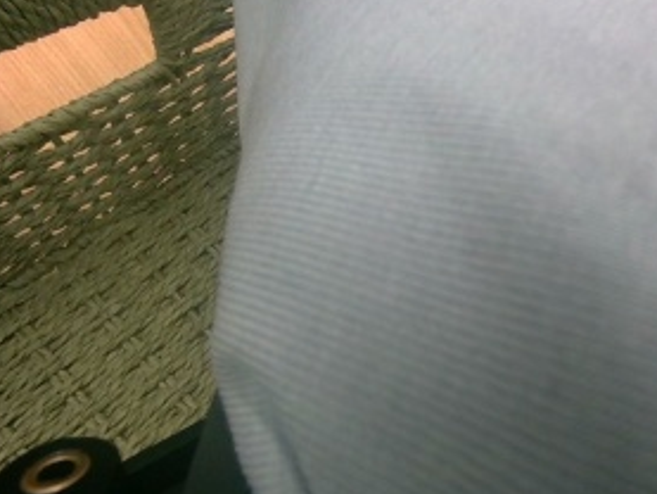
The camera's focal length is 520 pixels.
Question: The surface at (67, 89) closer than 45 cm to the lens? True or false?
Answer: true

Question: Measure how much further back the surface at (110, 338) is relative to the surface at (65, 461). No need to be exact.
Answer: 13 cm

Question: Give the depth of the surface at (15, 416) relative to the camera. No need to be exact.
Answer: 20 cm

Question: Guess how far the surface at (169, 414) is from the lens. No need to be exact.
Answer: 20 cm

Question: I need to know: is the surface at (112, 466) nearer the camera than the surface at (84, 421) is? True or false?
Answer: true

